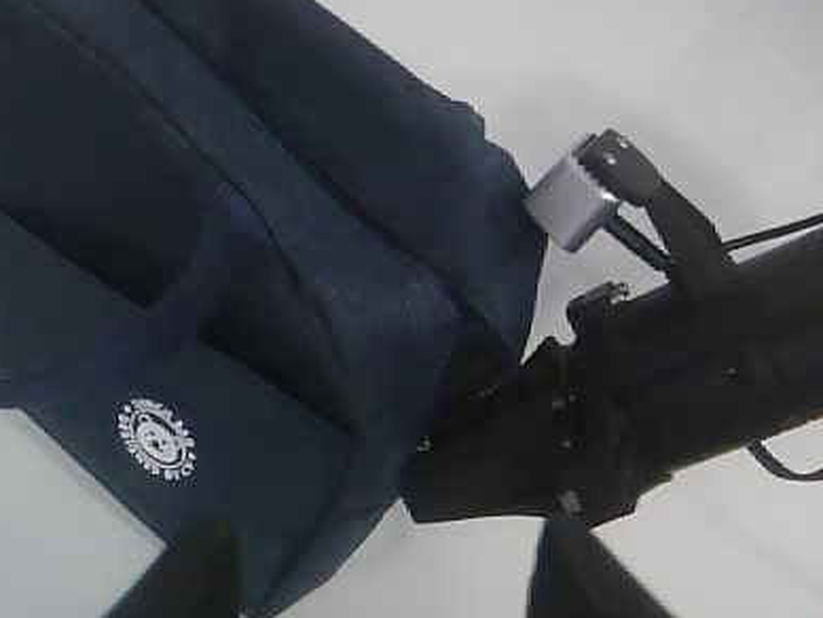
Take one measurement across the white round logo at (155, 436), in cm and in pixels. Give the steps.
True size: about 3.2 cm
Edges: (124, 406), (192, 473)
Size in the image = sqrt((192 - 124)^2 + (473 - 406)^2) = 95 px
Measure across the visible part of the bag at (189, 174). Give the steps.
True size: about 16.3 cm
Edges: (14, 407), (316, 6)
Size in the image = sqrt((316 - 14)^2 + (407 - 6)^2) = 502 px
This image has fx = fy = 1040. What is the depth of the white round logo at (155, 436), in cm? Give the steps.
Distance = focal length * true size / size in the image = 1040 * 3.2 / 95 = 35.0 cm
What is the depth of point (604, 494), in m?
0.315
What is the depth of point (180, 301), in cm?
30.0
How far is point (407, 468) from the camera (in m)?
0.336
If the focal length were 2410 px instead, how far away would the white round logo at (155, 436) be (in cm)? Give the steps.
Distance = focal length * true size / size in the image = 2410 * 3.2 / 95 = 81.2 cm
